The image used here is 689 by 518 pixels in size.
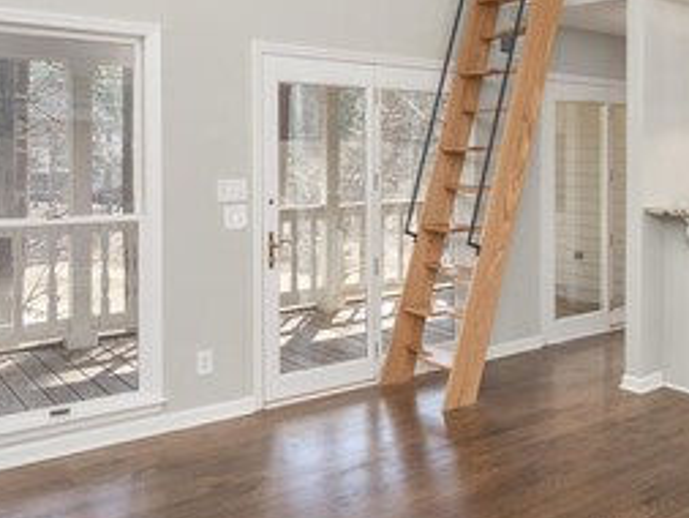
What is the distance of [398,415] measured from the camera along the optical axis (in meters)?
4.64

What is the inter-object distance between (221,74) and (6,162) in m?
1.11

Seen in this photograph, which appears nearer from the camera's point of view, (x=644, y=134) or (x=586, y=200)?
(x=644, y=134)

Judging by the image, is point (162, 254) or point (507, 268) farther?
point (507, 268)

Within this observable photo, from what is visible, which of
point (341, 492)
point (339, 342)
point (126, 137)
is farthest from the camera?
point (339, 342)

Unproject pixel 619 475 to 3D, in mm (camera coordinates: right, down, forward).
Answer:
(1281, 996, 3630)

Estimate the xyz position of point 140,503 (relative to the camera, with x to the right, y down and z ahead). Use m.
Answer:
(-0.82, 1.01, 3.76)

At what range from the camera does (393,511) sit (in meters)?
3.46

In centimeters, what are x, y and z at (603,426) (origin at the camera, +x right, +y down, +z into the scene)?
(141, 90, 424)

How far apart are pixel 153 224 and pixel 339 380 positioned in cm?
151

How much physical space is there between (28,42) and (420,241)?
243 cm

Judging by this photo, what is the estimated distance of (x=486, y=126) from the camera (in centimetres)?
531

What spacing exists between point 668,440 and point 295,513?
1.91 m

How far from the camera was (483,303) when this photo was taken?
15.3ft

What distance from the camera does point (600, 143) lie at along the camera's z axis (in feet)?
19.7

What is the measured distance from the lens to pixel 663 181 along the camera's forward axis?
4.67 m

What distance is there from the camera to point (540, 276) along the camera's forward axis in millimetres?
5834

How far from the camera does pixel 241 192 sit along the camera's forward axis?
15.1 feet

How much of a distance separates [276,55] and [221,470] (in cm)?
221

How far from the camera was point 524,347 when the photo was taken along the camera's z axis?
19.1ft

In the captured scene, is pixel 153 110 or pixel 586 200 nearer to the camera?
pixel 153 110

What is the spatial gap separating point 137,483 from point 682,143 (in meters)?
3.59

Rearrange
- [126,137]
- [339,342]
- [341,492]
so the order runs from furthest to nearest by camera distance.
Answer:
[339,342] > [126,137] > [341,492]
